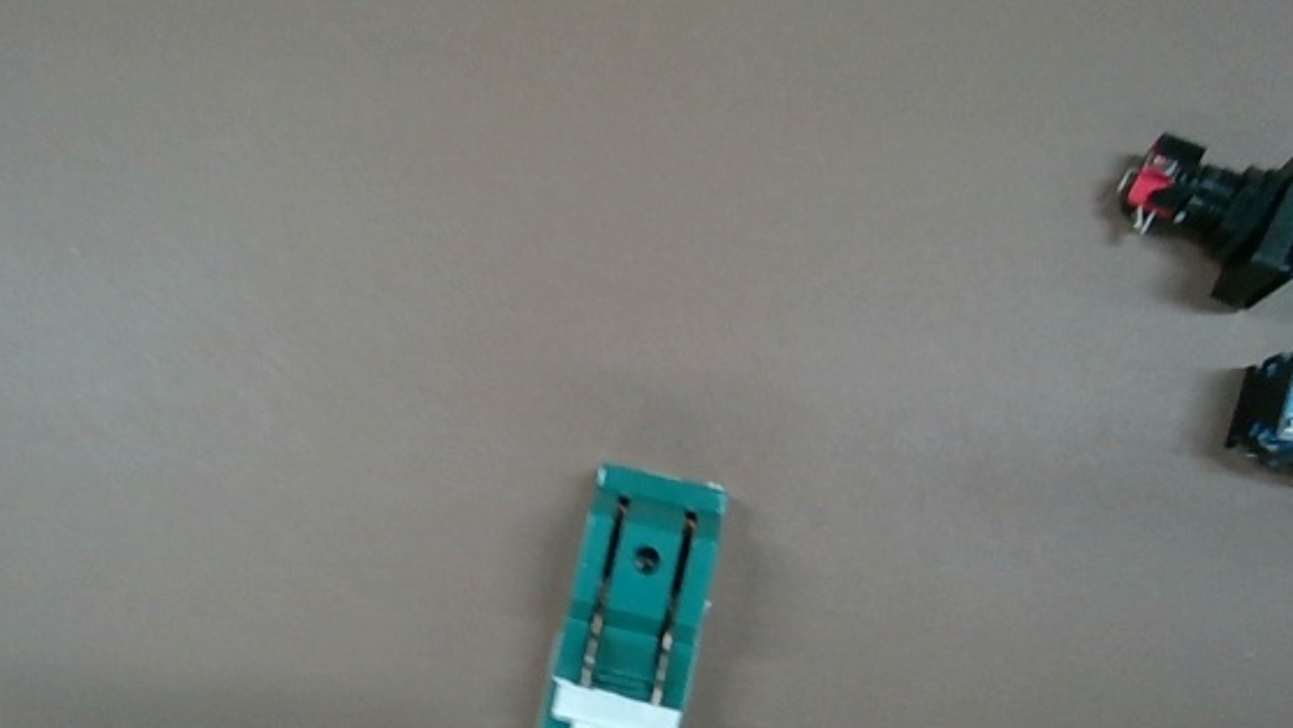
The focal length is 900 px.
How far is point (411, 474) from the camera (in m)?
0.328
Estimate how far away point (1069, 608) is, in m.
0.319
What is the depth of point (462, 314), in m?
0.335
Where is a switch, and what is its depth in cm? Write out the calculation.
Location: (633, 668)
Endpoints: (557, 647), (691, 676)
Span in pixels = √((691 - 557)² + (676 - 647)²) = 137 px
Real span ≈ 4.3 cm
Depth = focal length × real span / span in pixels = 900 × 4.3 / 137 = 28.2 cm
